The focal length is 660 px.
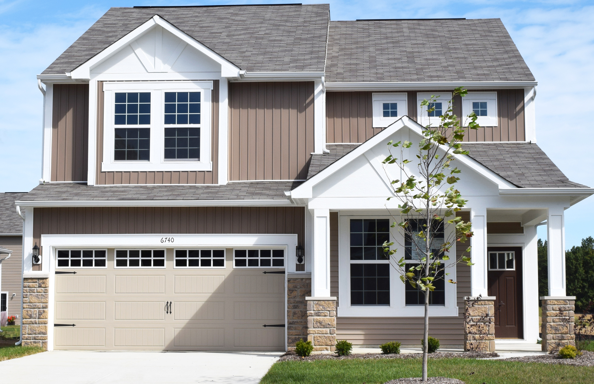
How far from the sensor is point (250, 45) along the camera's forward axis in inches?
658

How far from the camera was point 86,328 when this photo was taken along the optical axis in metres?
14.5

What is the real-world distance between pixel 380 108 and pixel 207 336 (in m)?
6.76

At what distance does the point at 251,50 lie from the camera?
1644 cm

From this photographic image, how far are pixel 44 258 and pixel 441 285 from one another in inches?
345

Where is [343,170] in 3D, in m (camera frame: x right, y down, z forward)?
(0.93, -0.43, 13.00)

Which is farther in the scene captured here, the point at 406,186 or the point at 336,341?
the point at 336,341

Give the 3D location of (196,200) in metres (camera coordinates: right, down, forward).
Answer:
(-2.15, 0.18, 14.05)

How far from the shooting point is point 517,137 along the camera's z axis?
15.8 metres

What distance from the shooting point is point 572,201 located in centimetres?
1319

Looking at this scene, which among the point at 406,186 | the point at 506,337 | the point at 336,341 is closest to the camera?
the point at 406,186

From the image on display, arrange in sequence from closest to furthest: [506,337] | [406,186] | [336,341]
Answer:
[406,186] < [336,341] < [506,337]

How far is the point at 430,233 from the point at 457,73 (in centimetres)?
723

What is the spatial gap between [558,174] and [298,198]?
211 inches

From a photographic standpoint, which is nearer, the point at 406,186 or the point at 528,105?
the point at 406,186

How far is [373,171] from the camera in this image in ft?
42.4

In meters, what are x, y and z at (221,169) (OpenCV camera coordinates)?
(-1.72, -0.52, 14.96)

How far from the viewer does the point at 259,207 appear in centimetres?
1437

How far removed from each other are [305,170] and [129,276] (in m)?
4.58

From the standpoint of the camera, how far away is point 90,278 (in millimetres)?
14667

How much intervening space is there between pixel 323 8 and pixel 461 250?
29.0 feet

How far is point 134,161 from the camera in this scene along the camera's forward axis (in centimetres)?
1512

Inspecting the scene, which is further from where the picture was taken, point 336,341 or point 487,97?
point 487,97
